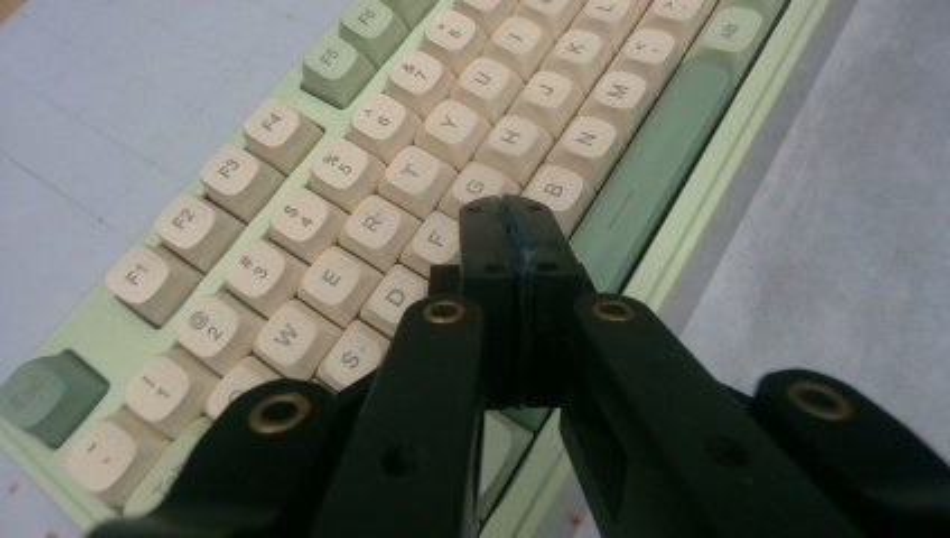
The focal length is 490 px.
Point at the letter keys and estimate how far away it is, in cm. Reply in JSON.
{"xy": [370, 229], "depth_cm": 14.0}
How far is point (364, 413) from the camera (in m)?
0.057
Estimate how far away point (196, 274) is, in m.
0.142
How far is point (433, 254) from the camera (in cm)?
13.7
